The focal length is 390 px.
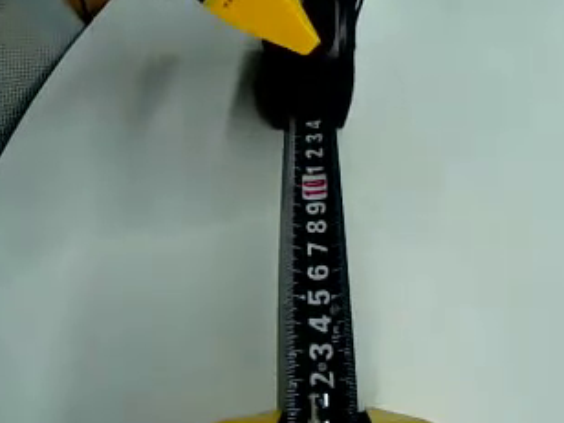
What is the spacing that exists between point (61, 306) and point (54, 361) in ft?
0.087

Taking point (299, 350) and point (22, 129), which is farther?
point (22, 129)

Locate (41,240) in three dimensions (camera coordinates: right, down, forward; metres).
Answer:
(-0.129, 0.014, 0.180)

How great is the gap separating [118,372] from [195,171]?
103 mm

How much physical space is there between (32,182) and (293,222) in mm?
170

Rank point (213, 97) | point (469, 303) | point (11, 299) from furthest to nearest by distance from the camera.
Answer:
point (213, 97) > point (11, 299) > point (469, 303)

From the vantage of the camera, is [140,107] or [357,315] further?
[140,107]

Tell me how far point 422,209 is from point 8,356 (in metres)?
0.210

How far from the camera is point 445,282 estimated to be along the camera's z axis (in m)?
0.147

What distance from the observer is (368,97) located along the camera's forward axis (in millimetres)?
212

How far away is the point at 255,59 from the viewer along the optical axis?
0.798ft

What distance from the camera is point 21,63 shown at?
26.8cm

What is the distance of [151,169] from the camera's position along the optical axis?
197 millimetres

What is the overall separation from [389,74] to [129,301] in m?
0.192

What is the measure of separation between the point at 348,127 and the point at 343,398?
0.447 ft

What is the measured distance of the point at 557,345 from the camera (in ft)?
0.408

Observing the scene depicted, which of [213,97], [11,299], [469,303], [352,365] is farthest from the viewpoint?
[213,97]

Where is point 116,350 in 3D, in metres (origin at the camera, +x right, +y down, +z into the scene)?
(-0.070, 0.057, 0.144)

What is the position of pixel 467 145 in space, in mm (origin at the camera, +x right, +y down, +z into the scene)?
(97, -36, 187)

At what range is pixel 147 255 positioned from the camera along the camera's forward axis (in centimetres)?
16.8

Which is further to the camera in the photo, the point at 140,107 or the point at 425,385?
the point at 140,107

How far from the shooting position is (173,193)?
0.186 metres

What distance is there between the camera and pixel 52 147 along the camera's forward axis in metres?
0.220
